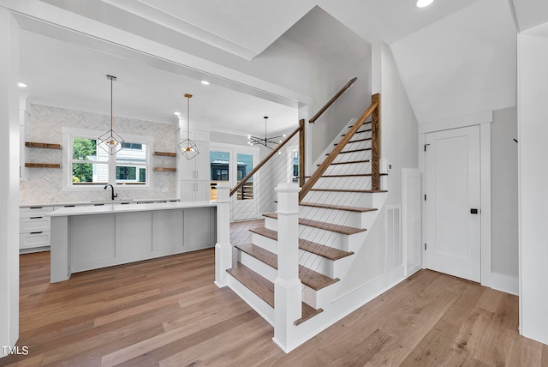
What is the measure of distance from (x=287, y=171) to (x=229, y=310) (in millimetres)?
5929

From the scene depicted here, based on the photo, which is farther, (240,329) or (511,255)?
(511,255)

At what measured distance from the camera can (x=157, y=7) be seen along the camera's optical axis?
78.9 inches

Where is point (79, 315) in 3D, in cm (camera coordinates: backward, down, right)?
(-216, 124, -184)

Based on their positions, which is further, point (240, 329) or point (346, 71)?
point (346, 71)

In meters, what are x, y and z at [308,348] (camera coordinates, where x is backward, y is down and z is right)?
(-1.73, 1.24, 0.26)

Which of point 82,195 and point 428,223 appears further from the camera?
point 82,195

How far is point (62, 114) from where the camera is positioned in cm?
496

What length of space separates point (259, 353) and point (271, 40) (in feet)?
9.61

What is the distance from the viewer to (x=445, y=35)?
242 centimetres

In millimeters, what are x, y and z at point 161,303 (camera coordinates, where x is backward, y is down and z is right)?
(-2377, 1239, -1168)

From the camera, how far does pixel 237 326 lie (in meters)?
2.00

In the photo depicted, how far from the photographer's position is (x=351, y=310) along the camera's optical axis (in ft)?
7.22

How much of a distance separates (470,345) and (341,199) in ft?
5.49

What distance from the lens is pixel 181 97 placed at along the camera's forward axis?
456 cm

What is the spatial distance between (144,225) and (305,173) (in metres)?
2.71

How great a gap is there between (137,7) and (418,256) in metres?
4.32

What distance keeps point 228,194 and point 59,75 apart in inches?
137

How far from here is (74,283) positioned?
2.85 m

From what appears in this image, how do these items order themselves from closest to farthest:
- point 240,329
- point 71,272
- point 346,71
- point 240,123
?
point 240,329, point 71,272, point 346,71, point 240,123

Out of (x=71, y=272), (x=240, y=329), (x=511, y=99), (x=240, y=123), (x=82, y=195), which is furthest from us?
(x=240, y=123)

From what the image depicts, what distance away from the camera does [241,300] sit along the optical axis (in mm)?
2410

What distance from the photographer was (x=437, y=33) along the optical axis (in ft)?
7.98
